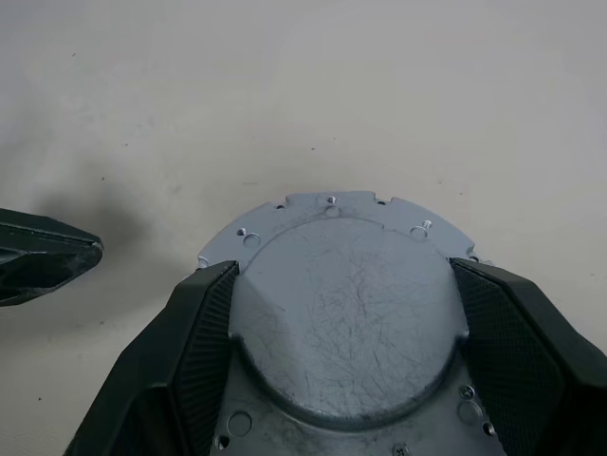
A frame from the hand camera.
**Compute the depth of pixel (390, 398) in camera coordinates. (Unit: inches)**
3.0 inches

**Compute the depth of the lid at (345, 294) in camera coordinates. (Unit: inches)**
3.6 inches

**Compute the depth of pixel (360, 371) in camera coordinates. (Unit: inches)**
3.1 inches

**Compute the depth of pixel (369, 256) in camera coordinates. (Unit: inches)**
3.9 inches

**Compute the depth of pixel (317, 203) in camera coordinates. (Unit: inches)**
4.5 inches

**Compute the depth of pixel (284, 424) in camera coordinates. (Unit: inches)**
3.0 inches

